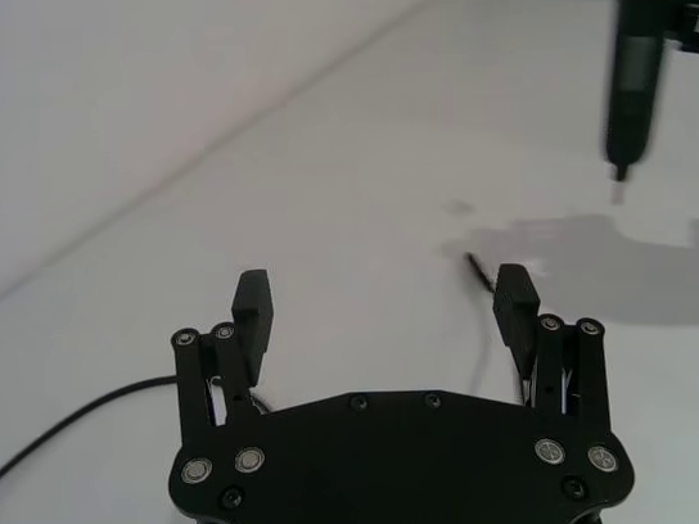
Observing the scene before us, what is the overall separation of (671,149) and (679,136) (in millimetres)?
29

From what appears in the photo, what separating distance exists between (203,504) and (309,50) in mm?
627

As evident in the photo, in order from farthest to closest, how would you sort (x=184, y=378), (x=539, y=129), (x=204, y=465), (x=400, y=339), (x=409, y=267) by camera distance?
(x=539, y=129)
(x=409, y=267)
(x=400, y=339)
(x=184, y=378)
(x=204, y=465)

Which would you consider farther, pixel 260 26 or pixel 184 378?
pixel 260 26

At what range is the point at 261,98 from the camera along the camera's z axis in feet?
1.959

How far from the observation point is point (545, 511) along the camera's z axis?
90 millimetres

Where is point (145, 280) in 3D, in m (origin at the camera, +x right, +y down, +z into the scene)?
(-0.165, 0.015, 0.418)

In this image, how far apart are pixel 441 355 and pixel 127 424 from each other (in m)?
0.192

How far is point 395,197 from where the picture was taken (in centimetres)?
46.2

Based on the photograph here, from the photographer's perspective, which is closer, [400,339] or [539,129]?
[400,339]

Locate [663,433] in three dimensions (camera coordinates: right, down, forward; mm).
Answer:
(165, 90, 260)

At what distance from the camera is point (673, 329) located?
308mm

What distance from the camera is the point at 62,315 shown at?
39.8 centimetres

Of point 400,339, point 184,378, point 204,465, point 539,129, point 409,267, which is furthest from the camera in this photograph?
point 539,129

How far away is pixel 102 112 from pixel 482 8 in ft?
2.416

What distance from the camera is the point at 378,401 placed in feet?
0.376

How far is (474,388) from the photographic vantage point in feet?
0.965

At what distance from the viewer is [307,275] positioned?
1.286ft

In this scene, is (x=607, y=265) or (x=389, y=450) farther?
(x=607, y=265)

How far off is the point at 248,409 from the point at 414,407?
0.042 m

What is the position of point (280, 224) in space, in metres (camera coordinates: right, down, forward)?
(-0.060, -0.034, 0.451)

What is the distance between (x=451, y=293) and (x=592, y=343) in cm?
21.5

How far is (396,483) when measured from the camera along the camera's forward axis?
97mm
